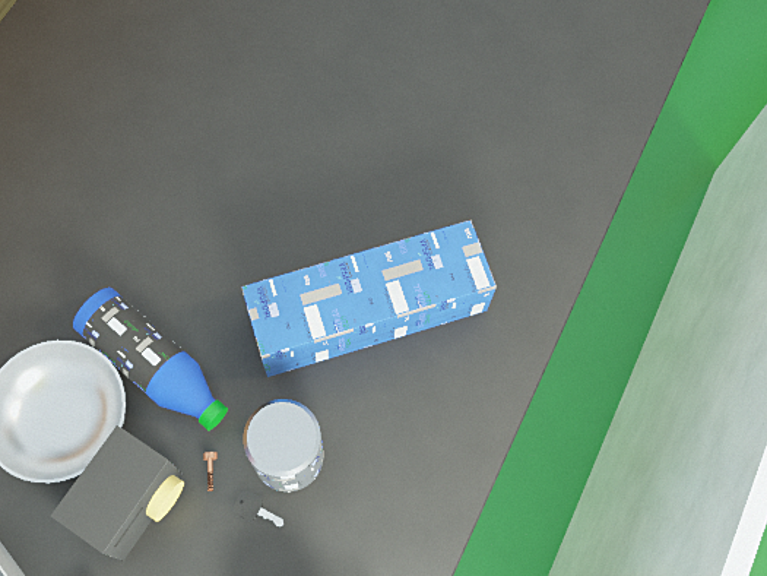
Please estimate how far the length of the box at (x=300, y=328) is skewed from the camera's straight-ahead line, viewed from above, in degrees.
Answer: 68 deg.
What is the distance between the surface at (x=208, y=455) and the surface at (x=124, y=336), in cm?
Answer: 15.0 cm.
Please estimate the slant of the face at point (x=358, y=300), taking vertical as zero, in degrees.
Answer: 90 deg.
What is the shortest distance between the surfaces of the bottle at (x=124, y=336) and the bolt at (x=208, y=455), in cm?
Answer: 2.3 cm.
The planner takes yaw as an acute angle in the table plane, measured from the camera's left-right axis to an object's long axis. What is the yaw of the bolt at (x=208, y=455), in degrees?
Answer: 85 deg.
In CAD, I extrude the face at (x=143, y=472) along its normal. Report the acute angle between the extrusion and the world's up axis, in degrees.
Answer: 0 deg.
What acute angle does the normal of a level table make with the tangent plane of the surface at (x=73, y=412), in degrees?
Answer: 90 deg.
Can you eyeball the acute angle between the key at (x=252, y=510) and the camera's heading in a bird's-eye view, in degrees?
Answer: 68 deg.
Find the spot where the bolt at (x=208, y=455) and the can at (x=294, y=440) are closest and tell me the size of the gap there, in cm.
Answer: 3.7 cm.
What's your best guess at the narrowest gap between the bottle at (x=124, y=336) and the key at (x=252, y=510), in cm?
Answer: 7.1 cm.
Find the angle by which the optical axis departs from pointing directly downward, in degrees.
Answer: 19 deg.
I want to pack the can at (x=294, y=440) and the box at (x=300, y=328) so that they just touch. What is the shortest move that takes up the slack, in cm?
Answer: 5.1 cm.
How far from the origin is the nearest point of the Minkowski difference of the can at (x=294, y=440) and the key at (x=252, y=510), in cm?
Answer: 1.4 cm.
